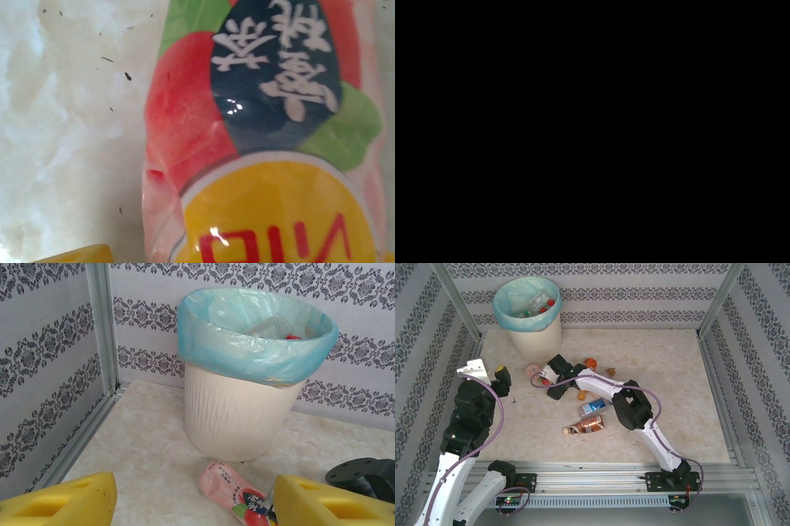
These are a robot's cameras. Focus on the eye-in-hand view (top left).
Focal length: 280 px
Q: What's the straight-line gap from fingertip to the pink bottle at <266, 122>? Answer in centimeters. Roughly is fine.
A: 6 cm
